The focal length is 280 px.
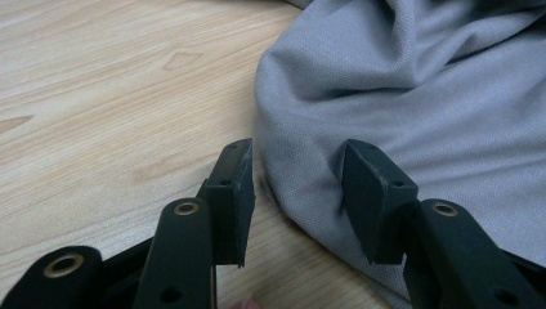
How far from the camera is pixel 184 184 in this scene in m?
0.112

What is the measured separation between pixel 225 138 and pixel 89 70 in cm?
8.6

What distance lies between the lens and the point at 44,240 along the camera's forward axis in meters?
0.100

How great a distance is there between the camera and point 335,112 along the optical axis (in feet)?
0.368

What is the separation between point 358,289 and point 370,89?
0.077 metres

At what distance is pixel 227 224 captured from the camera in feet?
0.235

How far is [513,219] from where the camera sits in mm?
93

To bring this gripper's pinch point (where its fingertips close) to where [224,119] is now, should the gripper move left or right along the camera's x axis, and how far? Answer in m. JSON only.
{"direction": "left", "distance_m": 0.032}

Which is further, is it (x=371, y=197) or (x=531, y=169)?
(x=531, y=169)

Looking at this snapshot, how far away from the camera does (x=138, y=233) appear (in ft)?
0.335

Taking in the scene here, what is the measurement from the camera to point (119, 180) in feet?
0.369

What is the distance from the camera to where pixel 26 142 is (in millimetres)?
121

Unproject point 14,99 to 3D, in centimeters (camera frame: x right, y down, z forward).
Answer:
(-12.4, -2.6, 13.3)

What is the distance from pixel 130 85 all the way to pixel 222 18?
68 millimetres

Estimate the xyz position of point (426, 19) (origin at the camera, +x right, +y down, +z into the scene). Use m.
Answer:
(0.078, -0.069, 0.141)

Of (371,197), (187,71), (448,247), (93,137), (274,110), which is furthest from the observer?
(187,71)

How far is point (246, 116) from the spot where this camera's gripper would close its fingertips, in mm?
37

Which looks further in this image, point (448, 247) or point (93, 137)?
point (93, 137)

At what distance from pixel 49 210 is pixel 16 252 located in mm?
16

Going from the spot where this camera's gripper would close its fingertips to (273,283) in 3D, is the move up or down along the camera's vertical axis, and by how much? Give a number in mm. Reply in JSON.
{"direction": "down", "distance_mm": 36}

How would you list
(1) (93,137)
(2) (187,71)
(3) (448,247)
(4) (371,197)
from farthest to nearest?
(2) (187,71) → (1) (93,137) → (4) (371,197) → (3) (448,247)

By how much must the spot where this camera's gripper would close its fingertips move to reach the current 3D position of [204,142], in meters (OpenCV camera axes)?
(-0.040, -0.013, 0.008)

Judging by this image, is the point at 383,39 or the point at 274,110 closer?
the point at 274,110

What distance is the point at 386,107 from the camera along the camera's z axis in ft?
0.373

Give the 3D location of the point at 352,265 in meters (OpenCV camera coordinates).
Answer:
(0.026, 0.037, 0.092)
